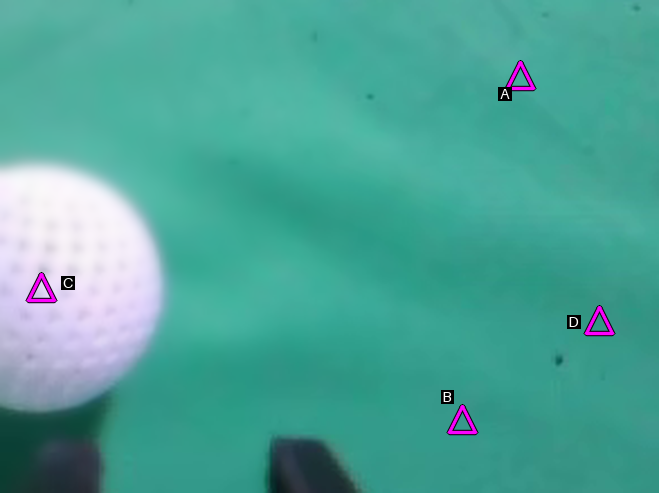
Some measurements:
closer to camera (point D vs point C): Point C.
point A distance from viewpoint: 23.2 cm.
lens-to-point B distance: 22.2 cm.
